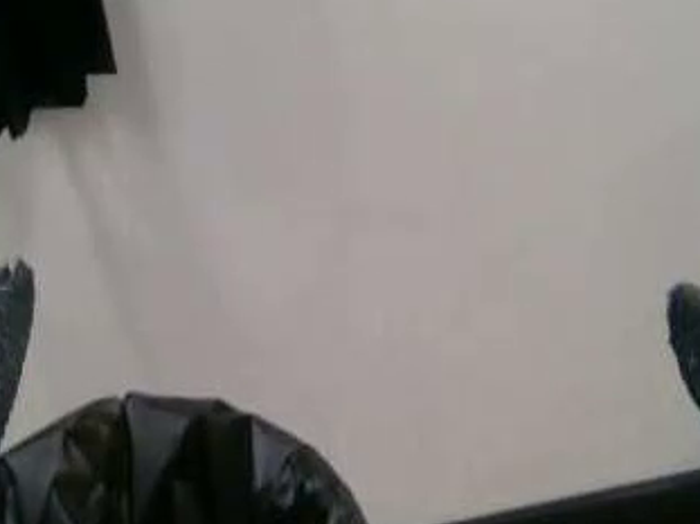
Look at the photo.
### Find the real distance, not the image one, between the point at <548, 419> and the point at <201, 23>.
0.370 m

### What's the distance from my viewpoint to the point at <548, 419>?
0.630 m

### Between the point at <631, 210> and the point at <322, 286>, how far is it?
0.235 m

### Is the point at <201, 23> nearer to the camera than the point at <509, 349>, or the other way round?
The point at <201, 23>

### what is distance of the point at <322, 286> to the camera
0.579 m

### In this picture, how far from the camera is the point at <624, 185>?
0.573 m

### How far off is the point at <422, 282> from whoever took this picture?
0.584 m

